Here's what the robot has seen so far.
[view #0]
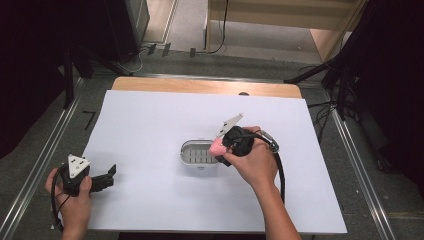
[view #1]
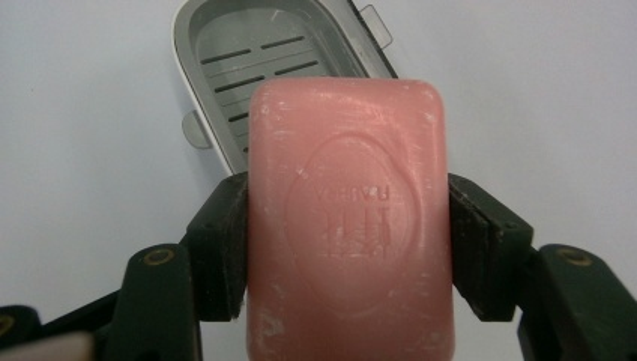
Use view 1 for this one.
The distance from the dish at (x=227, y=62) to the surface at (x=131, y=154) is 3 inches.
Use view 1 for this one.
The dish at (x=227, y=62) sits 6 inches from the camera.
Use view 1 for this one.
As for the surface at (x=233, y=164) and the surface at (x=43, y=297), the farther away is the surface at (x=43, y=297).
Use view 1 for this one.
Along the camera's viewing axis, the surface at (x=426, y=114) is 3 inches out.
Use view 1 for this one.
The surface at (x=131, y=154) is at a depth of 7 inches.
